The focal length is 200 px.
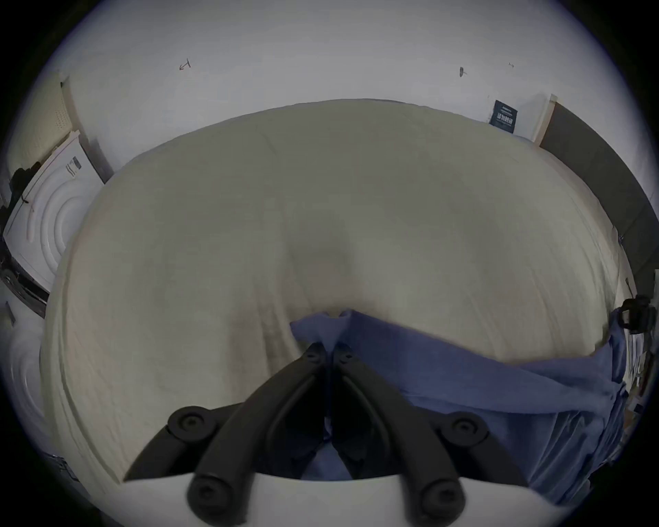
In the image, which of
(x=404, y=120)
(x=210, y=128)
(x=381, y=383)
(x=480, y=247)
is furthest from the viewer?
(x=210, y=128)

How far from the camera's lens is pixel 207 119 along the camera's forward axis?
489mm

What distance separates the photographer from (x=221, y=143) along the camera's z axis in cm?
31.1

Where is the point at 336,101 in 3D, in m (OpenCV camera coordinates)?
(0.019, -0.527, 0.486)

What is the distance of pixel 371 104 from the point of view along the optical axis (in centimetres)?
43.6

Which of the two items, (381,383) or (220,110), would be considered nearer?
(381,383)

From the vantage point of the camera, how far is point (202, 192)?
222 mm

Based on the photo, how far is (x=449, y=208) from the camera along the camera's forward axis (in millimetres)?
195

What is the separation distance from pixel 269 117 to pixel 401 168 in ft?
1.331

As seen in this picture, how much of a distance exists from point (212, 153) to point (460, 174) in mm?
427

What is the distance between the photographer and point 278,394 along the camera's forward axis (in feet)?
0.208

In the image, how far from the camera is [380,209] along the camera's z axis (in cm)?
19.3

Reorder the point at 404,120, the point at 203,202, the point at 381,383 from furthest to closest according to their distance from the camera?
the point at 404,120 → the point at 203,202 → the point at 381,383

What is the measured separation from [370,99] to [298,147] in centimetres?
49.2

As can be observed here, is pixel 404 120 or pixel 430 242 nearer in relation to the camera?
pixel 430 242

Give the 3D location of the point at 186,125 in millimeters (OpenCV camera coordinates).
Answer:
(-550, -535, 479)

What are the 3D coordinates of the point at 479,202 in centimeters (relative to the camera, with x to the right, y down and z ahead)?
(19.6, -8.1, 19.8)

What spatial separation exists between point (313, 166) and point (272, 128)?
0.653 ft

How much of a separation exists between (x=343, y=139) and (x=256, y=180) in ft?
0.509

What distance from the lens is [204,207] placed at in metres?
0.207

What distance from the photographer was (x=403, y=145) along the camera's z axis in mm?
259

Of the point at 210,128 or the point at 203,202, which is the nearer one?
the point at 203,202

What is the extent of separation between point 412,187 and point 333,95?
56.5 centimetres
